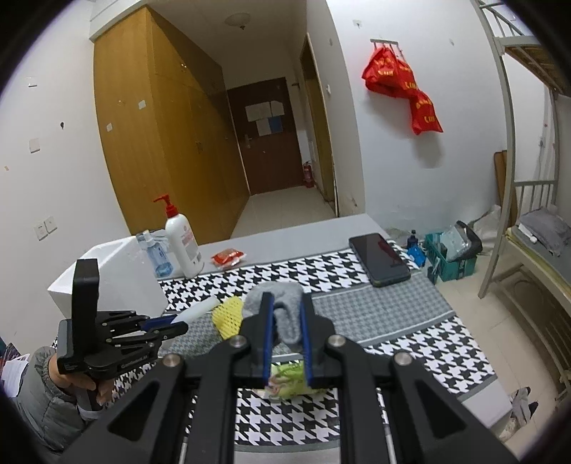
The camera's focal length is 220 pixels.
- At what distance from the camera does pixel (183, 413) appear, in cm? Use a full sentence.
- Pixel (183, 413) is at a depth of 4.9 centimeters.
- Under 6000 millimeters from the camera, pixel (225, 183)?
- Yep.
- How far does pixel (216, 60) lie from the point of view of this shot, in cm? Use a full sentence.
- From the lens, pixel (216, 60) is about 248.4 centimeters away.
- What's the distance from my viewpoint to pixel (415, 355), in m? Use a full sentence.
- Pixel (415, 355) sits 0.212 meters from the camera.
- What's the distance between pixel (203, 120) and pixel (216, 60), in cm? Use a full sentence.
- The vector from pixel (203, 120) to pixel (216, 60) has a length of 168.6 centimeters.
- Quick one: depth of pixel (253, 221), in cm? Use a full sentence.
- Along the camera's viewing axis, pixel (253, 221) is 280.6 centimeters out.
